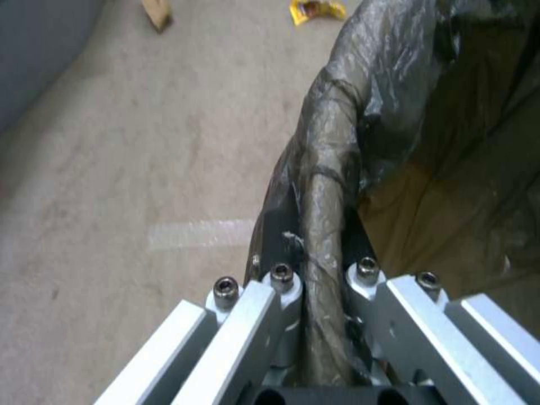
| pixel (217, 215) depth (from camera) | 22.4 inches |
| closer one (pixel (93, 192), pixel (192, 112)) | pixel (93, 192) |
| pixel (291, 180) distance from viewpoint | 5.2 inches |
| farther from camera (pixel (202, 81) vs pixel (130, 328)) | pixel (202, 81) |
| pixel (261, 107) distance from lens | 28.8 inches |
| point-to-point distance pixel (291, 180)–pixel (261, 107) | 24.7 inches |
